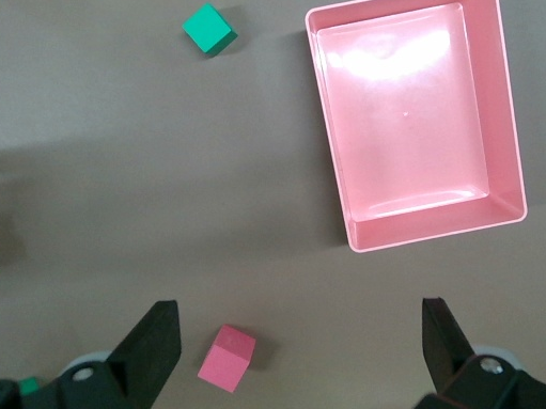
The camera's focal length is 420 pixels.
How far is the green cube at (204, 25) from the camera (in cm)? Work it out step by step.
Real size ≈ 5.8 cm
Opposite edges: (194, 13), (223, 47)
Size in pixels = √((223 - 194)² + (47 - 13)²) = 45 px
Distance from the camera = focal length × real size / size in pixels = 420 × 5.8 / 45 = 54.1 cm
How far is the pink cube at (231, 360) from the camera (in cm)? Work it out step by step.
Real size ≈ 6.3 cm
Opposite edges: (209, 349), (247, 368)
Size in pixels = √((247 - 209)² + (368 - 349)²) = 42 px
Distance from the camera = focal length × real size / size in pixels = 420 × 6.3 / 42 = 63.0 cm
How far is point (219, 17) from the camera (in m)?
0.558
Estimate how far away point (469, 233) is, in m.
0.650
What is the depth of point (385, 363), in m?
0.683
